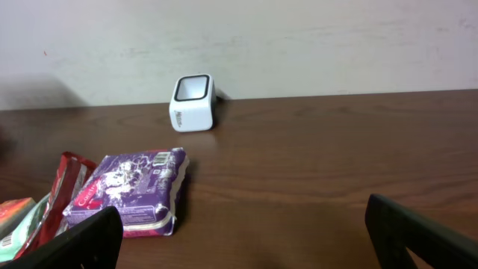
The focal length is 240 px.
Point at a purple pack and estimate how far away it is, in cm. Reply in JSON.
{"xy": [133, 183], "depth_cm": 29.9}
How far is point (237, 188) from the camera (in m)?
0.353
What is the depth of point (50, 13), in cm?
60.9
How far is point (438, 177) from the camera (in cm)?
31.7
